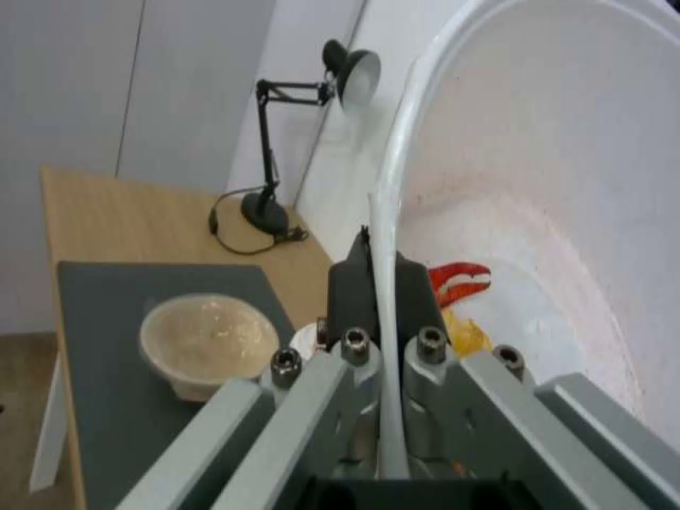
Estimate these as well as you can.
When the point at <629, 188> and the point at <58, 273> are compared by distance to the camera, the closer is the point at <629, 188>.
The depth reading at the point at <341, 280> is 12.2 cm.
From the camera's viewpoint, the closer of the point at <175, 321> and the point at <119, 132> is the point at <175, 321>.
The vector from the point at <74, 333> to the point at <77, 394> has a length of 8.7 cm.
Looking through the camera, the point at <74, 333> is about 52.3 cm away.
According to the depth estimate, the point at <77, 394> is 47.2 cm from the camera.
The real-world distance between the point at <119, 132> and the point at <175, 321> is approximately 85.4 cm.
